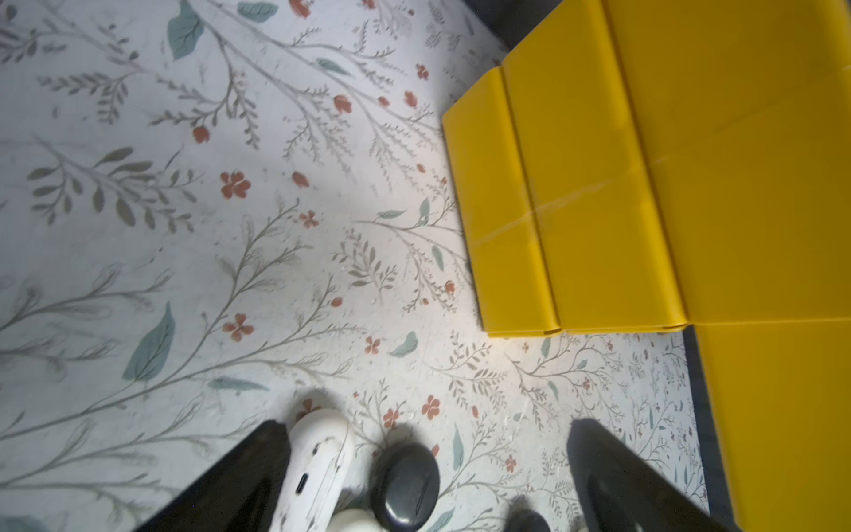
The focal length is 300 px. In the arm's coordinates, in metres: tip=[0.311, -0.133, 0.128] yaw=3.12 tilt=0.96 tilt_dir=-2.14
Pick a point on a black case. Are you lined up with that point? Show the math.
Black case: pixel (405, 483)
Spot straight below the gripper: (314, 402)
Offset right in the picture ~ 0.057 m
Offset up in the picture ~ -0.046 m
Picture right, in the arm's axes = (cos(yaw), sin(yaw)) = (cos(3.12), sin(3.12)) = (-1.000, 0.022)
Picture up, in the arm's axes = (-sin(yaw), cos(yaw)) = (-0.022, -1.000)
Move = offset right * picture right + offset up * picture up = 0.057 * (-1.000, 0.022) + (-0.046) * (-0.022, -1.000) = (-0.056, 0.047) m
Goal = tip + move = (0.311, -0.133) + (-0.056, 0.047) = (0.255, -0.086) m
Length of the move = sqrt((-0.056)**2 + 0.047**2) = 0.073 m
Lined up (within 0.02 m)? 0.073 >= 0.02, so no
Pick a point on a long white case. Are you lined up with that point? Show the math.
Long white case: pixel (318, 465)
Spot straight below the gripper: (314, 402)
Offset right in the picture ~ -0.001 m
Offset up in the picture ~ -0.027 m
Picture right, in the arm's axes = (cos(yaw), sin(yaw)) = (cos(3.12), sin(3.12)) = (-1.000, 0.022)
Picture up, in the arm's axes = (-sin(yaw), cos(yaw)) = (-0.022, -1.000)
Move = offset right * picture right + offset up * picture up = -0.001 * (-1.000, 0.022) + (-0.027) * (-0.022, -1.000) = (0.002, 0.027) m
Goal = tip + move = (0.311, -0.133) + (0.002, 0.027) = (0.313, -0.106) m
Length of the move = sqrt(0.002**2 + 0.027**2) = 0.027 m
Lined up (within 0.02 m)? 0.027 >= 0.02, so no
